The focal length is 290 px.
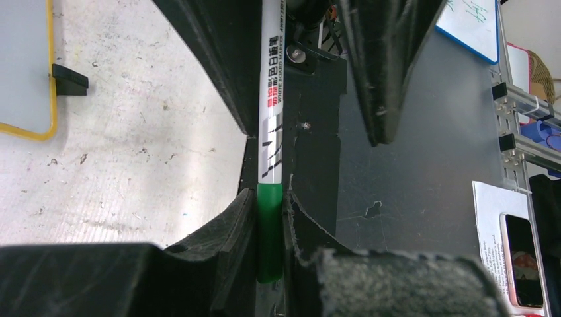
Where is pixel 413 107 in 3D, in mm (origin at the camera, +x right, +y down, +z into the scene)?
(228, -93, 485)

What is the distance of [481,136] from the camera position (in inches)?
21.50

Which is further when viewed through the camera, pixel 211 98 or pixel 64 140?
pixel 211 98

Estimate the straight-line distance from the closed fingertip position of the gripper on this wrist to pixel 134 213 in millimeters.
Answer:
192

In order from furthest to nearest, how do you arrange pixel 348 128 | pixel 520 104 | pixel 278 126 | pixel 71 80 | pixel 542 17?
pixel 542 17
pixel 520 104
pixel 348 128
pixel 71 80
pixel 278 126

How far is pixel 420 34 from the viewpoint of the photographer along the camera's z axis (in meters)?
0.097

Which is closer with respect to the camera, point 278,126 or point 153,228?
point 278,126

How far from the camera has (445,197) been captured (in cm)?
46.3

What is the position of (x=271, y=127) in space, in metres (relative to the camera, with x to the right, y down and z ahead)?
(-0.003, -0.014, 0.117)

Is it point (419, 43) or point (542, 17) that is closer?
point (419, 43)

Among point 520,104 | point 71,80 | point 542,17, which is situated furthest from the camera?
point 542,17

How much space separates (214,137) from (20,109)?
169mm

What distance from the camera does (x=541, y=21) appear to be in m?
1.251

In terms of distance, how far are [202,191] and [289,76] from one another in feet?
0.646

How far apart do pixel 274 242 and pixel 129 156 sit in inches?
9.23

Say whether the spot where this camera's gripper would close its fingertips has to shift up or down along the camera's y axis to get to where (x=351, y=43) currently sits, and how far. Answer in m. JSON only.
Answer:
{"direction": "up", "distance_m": 0.051}

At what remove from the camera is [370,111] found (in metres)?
0.092

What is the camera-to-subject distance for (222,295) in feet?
0.202

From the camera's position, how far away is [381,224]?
0.396 m

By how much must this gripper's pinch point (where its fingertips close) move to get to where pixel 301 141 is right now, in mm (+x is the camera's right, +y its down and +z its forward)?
(34, -44, 226)

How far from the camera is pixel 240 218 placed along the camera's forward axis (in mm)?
100

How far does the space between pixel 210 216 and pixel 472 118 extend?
20.84 inches

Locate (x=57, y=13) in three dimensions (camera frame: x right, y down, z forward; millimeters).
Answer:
(-231, -155, 295)

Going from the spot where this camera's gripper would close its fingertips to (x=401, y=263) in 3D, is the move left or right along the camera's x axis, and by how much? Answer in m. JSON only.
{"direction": "right", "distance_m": 0.019}

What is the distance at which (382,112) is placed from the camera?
3.56 inches

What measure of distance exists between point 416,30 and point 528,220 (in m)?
0.633

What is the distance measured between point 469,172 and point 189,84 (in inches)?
19.17
